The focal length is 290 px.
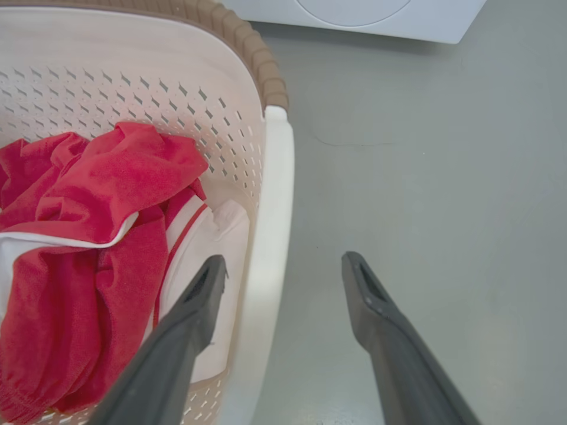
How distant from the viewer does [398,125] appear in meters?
0.28

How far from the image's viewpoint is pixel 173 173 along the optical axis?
7.19 inches

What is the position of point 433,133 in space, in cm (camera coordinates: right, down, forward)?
(13.9, -7.3, 27.9)

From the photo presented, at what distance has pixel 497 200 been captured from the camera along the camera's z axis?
25.4 centimetres

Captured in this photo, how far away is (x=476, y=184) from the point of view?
260 mm

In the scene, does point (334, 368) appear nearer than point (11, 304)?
No

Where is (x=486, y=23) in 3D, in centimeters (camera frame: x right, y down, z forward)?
(21.4, -19.9, 31.8)

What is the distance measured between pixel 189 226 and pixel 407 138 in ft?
0.69

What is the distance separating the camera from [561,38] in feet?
1.02

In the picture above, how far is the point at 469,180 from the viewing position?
261 millimetres

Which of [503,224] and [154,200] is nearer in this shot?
[154,200]

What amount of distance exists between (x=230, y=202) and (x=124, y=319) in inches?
4.05

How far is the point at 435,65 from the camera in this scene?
0.30m

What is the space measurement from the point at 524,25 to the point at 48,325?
1.621 feet

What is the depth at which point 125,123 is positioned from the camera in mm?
199

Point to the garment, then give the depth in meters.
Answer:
(90,235), 0.157 meters

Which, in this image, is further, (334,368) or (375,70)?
(375,70)

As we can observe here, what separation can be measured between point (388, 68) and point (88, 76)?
26.4cm

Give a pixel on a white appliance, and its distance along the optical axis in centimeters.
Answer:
[372, 18], 28.1 centimeters
